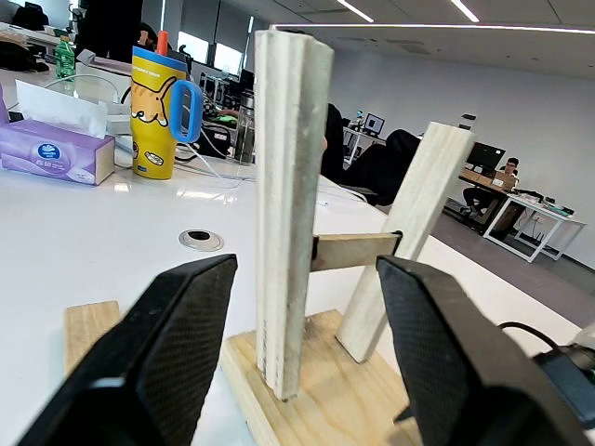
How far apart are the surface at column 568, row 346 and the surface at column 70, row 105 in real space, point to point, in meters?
0.642
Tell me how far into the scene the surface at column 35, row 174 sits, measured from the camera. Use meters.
0.417
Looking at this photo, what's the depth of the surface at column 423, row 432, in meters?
0.066
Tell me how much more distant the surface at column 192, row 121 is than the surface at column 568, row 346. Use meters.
0.293
